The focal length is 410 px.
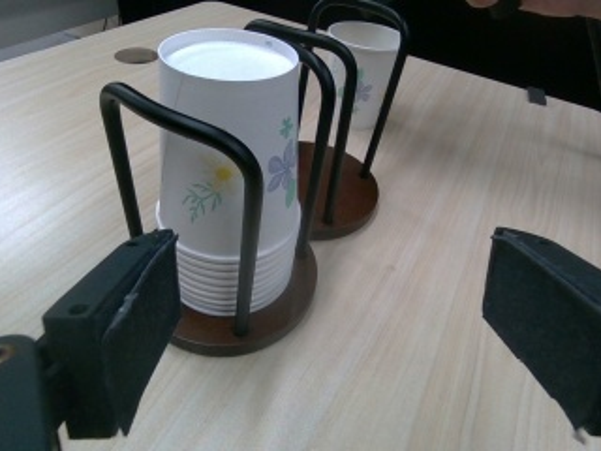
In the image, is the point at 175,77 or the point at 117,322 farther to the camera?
the point at 175,77

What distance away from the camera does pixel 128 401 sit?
0.071 meters

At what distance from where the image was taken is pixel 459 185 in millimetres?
347

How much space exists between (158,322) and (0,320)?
7.09 inches

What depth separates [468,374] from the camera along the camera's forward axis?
0.716ft

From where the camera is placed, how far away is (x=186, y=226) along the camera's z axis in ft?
0.577

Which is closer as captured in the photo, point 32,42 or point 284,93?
point 284,93

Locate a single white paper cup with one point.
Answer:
(363, 64)

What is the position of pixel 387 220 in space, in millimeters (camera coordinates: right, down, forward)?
(64, -3, 302)

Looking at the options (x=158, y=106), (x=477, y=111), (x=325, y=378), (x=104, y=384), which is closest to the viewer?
(x=104, y=384)

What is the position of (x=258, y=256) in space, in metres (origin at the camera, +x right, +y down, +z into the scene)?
(-0.019, 0.014, 0.187)

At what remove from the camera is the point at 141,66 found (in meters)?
0.443

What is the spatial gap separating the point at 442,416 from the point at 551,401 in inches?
2.44

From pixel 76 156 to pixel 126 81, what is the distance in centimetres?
13.8

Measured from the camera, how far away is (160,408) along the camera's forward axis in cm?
18.6

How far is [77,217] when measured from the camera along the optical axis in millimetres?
269

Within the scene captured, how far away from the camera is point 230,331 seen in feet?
0.678

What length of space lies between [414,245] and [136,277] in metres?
0.238
